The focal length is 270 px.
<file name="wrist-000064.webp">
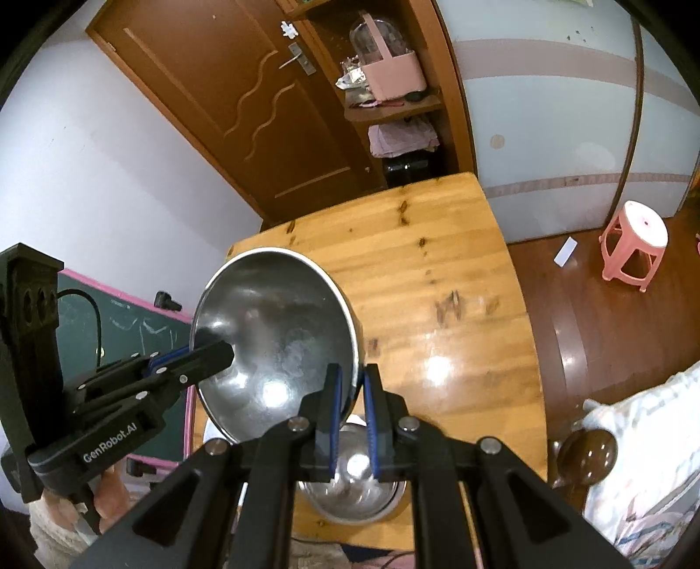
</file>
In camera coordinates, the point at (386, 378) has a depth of 37.7 cm.
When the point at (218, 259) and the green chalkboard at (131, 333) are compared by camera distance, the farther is the point at (218, 259).
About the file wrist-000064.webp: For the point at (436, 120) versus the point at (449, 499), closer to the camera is the point at (449, 499).
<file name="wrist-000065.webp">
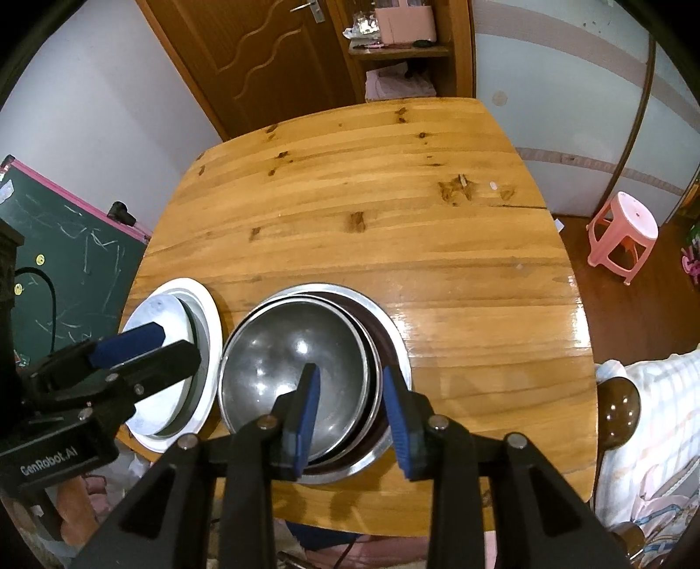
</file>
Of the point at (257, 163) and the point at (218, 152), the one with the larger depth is the point at (218, 152).
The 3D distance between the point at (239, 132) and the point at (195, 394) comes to 165.7 cm.
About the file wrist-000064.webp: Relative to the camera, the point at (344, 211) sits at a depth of 57.5 cm.
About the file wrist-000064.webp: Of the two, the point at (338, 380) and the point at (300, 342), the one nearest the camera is the point at (338, 380).
